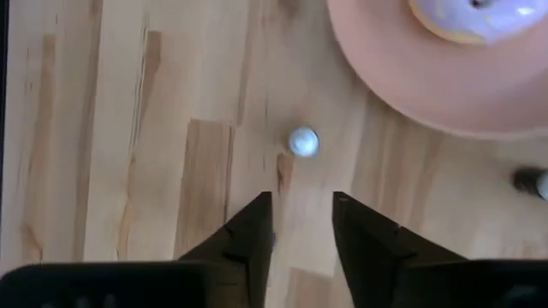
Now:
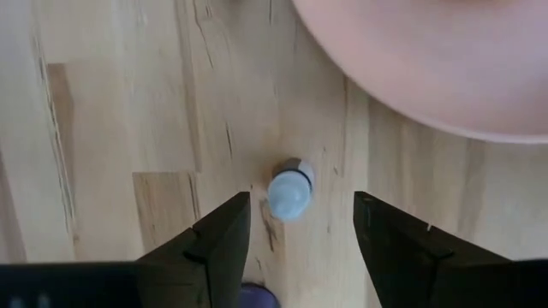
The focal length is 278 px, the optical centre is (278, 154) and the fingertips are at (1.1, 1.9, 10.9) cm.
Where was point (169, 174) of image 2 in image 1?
[217, 123]
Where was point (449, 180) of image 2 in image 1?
[413, 161]
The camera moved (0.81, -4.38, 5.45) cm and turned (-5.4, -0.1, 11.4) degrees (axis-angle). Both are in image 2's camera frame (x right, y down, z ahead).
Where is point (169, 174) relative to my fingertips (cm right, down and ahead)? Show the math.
In image 1: (217, 123)
Lens distortion: small
Corrected for the turn = (217, 123) rotated by (5.4, 0.1, -11.4) degrees = (209, 109)
Parallax in y = 109 - 174 = -65 px
Pixels from centre = 109 - 154 = -45 px
Depth = (focal length * move down - pixels from centre * move ahead) / parallax = (278 * (-4.38) - (-45) * 5.45) / (-65) = (-1217.64 - (-245.25)) / (-65) = -972.39 / (-65) = 15.0 cm
Right of the camera = (x - centre x) * depth / focal length = (169 - 278) * 15.0 / 278 = -5.9 cm
Down from the camera = (y - centre y) * depth / focal length = (174 - 154) * 15.0 / 278 = 1.1 cm
Offset = (right, down, depth) - fingertips = (-5.9, 1.1, 15.0) - (1.1, 1.9, 10.9) = (-7.0, -0.8, 4.1) cm
Between the fingers? no
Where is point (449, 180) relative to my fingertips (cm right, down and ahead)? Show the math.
In image 1: (413, 161)
Lens distortion: small
Corrected for the turn = (413, 161) rotated by (5.4, 0.1, -11.4) degrees = (411, 108)
Parallax in y = 108 - 180 = -72 px
Pixels from centre = 108 - 154 = -46 px
Depth = (focal length * move down - pixels from centre * move ahead) / parallax = (278 * (-4.38) - (-46) * 5.45) / (-72) = (-1217.64 - (-250.7)) / (-72) = -966.94 / (-72) = 13.4 cm
Right of the camera = (x - centre x) * depth / focal length = (449 - 278) * 13.4 / 278 = 8.2 cm
Down from the camera = (y - centre y) * depth / focal length = (180 - 154) * 13.4 / 278 = 1.3 cm
Offset = (right, down, depth) - fingertips = (8.2, 1.3, 13.4) - (1.1, 1.9, 10.9) = (7.1, -0.6, 2.5) cm
Between the fingers? no
